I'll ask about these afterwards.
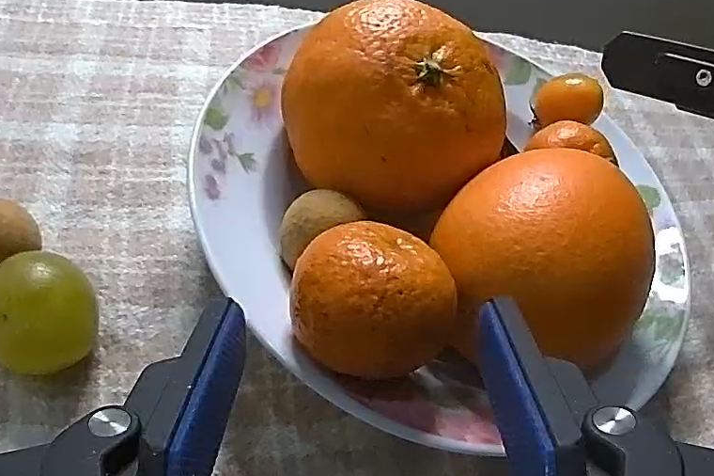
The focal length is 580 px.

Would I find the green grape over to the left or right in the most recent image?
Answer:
left
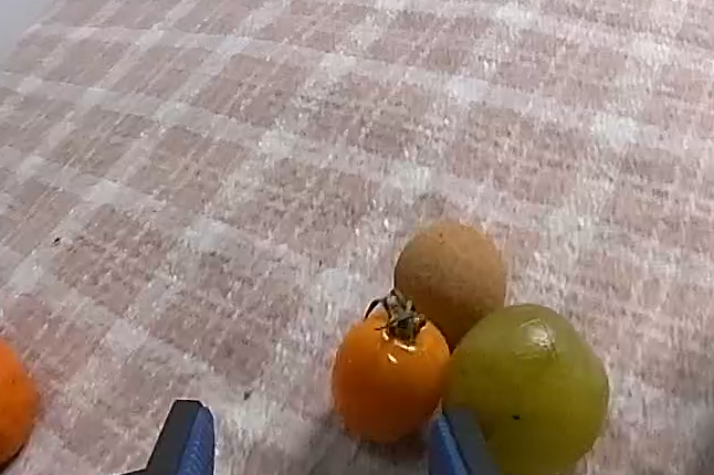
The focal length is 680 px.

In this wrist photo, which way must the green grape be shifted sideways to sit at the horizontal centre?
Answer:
left
